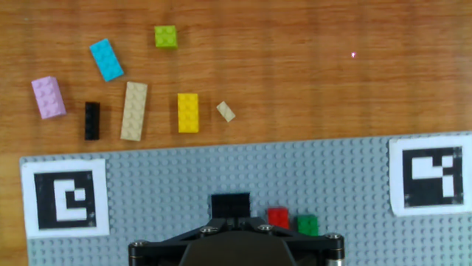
If the wrist camera were rolled a full turn about its viewing axis before the shot, which side of the green block at (164, 32) would the black block at (92, 106) appear on, right or left?
left
If the arm slides the green block at (164, 32) to the left in the image, does that move it toward or away from the black block at (92, 106)?
toward
If the image is split into two equal columns numbered 0 and 1 from the left, which holds the grey baseplate, column 0 or column 1?
column 1
Which way should the grey baseplate slide to get farther from the centre of the photo, left or right?
right
